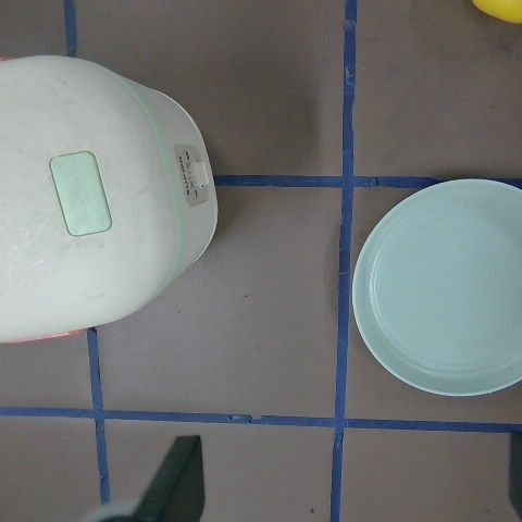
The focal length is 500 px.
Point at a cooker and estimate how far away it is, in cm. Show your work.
Pixel: (96, 218)
Edges: (91, 63), (91, 325)
Size in the image = 325 - 63 = 262 px
True size ≈ 15.4 cm
Distance from the camera = focal length · true size / size in the image = 500 · 15.4 / 262 = 29.4 cm
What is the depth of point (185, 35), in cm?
43.5
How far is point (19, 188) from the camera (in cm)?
28.0
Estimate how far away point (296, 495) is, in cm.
52.8
